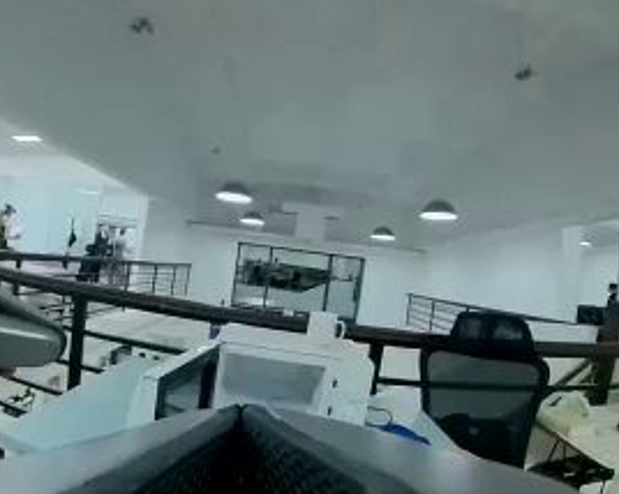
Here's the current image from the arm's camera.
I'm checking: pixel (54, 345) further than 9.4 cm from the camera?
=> Yes
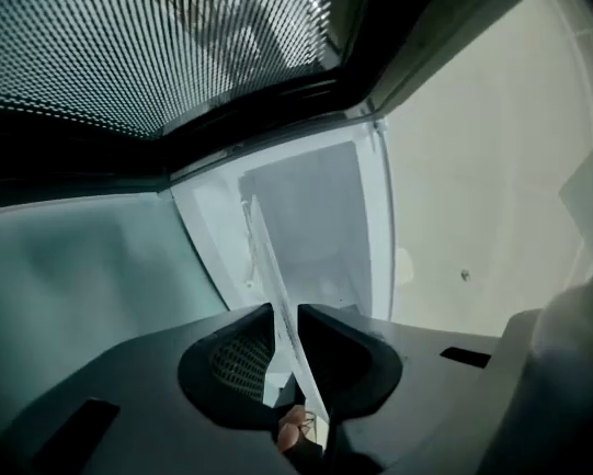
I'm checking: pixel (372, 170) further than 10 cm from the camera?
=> Yes
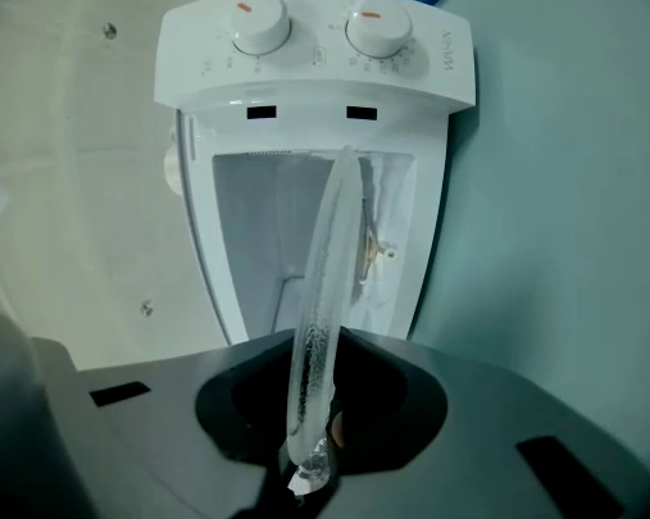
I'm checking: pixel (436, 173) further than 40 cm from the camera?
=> No
